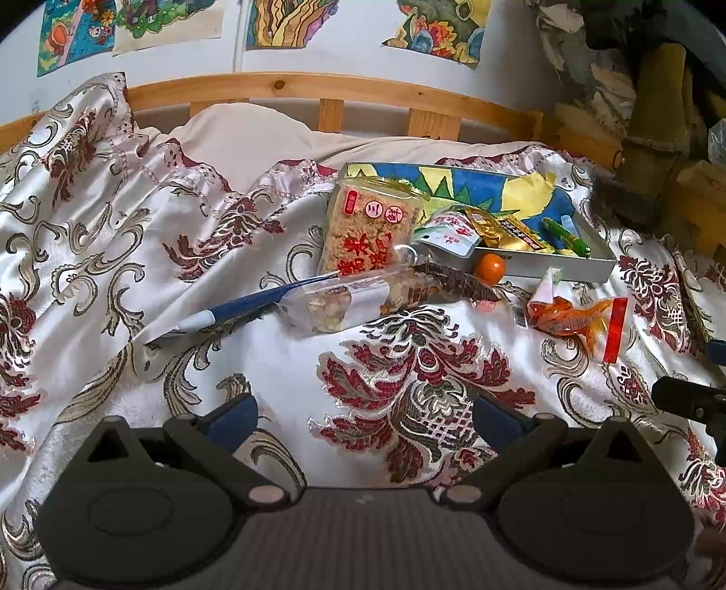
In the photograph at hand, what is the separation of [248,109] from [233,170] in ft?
0.457

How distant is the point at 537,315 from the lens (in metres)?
0.285

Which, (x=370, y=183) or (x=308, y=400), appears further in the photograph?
(x=370, y=183)

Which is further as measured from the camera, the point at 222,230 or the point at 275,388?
the point at 222,230

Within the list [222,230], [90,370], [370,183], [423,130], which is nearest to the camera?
[90,370]

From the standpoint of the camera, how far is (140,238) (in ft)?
0.834

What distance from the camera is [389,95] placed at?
1.867 feet

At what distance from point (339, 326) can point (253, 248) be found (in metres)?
0.124

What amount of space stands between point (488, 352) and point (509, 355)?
2.0 centimetres

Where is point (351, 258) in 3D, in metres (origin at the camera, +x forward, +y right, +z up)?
(0.310, -0.013, 0.053)

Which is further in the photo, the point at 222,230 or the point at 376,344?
the point at 222,230

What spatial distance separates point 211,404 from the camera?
0.607 ft

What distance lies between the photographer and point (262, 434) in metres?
0.173

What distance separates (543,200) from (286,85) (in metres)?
0.508

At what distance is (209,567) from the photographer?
37mm

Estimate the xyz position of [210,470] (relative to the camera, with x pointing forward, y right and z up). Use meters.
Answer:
(0.063, -0.035, -0.034)

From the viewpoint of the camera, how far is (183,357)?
0.209 metres

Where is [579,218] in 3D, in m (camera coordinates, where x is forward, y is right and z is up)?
(0.406, 0.312, 0.143)

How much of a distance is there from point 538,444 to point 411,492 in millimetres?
38

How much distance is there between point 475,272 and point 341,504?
0.971 feet

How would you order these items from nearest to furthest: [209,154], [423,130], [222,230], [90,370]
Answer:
[90,370] → [222,230] → [209,154] → [423,130]

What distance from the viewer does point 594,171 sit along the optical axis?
0.461m

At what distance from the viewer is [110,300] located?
0.203 metres
